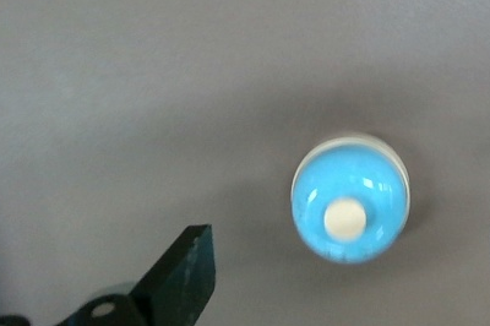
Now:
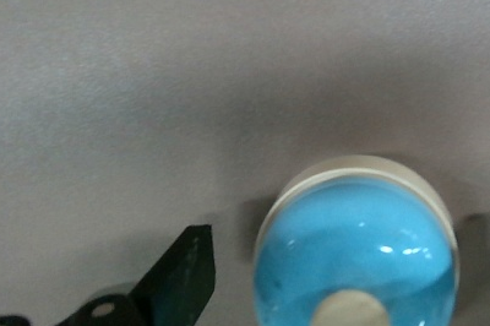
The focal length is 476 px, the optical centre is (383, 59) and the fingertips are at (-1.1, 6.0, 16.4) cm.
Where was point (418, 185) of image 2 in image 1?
[387, 150]
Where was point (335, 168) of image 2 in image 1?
[339, 139]
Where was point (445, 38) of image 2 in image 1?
[405, 66]
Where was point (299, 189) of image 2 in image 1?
[318, 152]
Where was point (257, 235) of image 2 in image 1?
[291, 181]
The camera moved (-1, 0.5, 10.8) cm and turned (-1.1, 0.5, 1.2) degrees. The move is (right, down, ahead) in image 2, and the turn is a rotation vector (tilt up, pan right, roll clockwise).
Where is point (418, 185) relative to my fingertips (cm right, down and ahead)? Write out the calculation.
Same point in image 1: (387, 150)
Lens distortion: small
With the camera's turn undone = (387, 150) rotated by (1.1, -0.5, -1.2) degrees = (385, 140)
Parallax in y = 140 - 185 = -45 px
Pixels from centre = 140 - 59 = 81 px
Depth = (focal length * move down - pixels from centre * move ahead) / parallax = (476 * 0.5 - 81 * 10.8) / (-45) = (238 - 874.8) / (-45) = -636.8 / (-45) = 14.2 cm
Right of the camera = (x - centre x) * depth / focal length = (418 - 383) * 14.2 / 476 = 1.0 cm
Down from the camera = (y - centre y) * depth / focal length = (185 - 59) * 14.2 / 476 = 3.8 cm
Offset = (right, down, depth) - fingertips = (1.0, 3.8, 14.2) - (-1.1, 6.0, 16.4) = (2.1, -2.2, -2.2) cm
If I closed now, would that point be between the fingertips? no
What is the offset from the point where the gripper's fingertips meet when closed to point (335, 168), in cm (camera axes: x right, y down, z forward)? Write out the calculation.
Same point in image 1: (339, 139)
Lens distortion: small
With the camera's turn undone = (339, 139) rotated by (1.1, -0.5, -1.2) degrees = (337, 131)
Parallax in y = 131 - 168 = -37 px
Pixels from centre = 131 - 59 = 72 px
Depth = (focal length * move down - pixels from centre * move ahead) / parallax = (476 * 0.5 - 72 * 10.8) / (-37) = (238 - 777.6) / (-37) = -539.6 / (-37) = 14.6 cm
Right of the camera = (x - centre x) * depth / focal length = (335 - 383) * 14.6 / 476 = -1.5 cm
Down from the camera = (y - centre y) * depth / focal length = (168 - 59) * 14.6 / 476 = 3.3 cm
Offset = (right, down, depth) - fingertips = (-1.5, 3.3, 14.6) - (-1.1, 6.0, 16.4) = (-0.4, -2.7, -1.8) cm
If I closed now, would that point be between the fingertips? no
